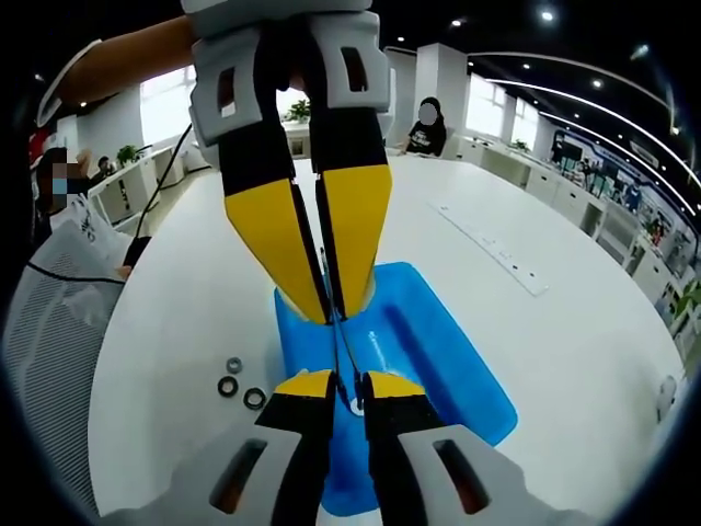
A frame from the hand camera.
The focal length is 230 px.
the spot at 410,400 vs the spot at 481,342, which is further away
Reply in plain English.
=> Comparing the spot at 410,400 with the spot at 481,342, the object at greater depth is the spot at 481,342.
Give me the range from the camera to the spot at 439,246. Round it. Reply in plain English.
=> The camera is separated from the spot at 439,246 by 0.33 m.
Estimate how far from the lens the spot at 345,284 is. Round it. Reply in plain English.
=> Measured from the camera, the spot at 345,284 is 0.07 m away.
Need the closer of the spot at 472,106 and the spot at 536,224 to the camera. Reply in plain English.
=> The nearer to the camera, of the spot at 472,106 and the spot at 536,224, is the spot at 536,224.
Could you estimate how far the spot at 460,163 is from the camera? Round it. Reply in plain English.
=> The estimated depth of the spot at 460,163 from the camera is 0.88 m.
